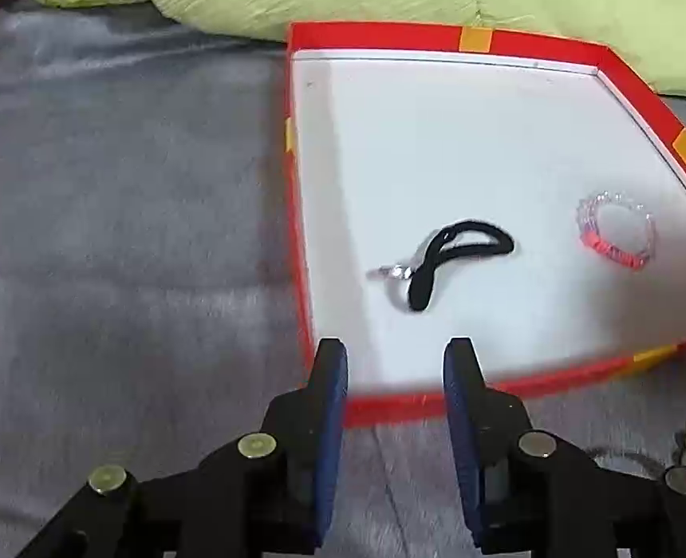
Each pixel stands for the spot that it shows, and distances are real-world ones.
So how far is the point at (x=362, y=552) from the point at (x=261, y=474)?
Approx. 98 mm.
Are the camera and the point at (x=261, y=474) less than 200 mm apart?
Yes.
Tell me how far it is between the point at (x=163, y=163) and the point at (x=443, y=475).
Approx. 219 mm.
Camera-to-point at (x=163, y=163) range?
Approx. 265 mm.
please estimate depth for the point at (x=573, y=331)
Approx. 206 mm.
Which one is closer to the lens, the point at (x=362, y=552) or the point at (x=364, y=220), in this image?
The point at (x=362, y=552).
Guess how far the point at (x=254, y=171) is from the lens.
Approx. 265 mm.
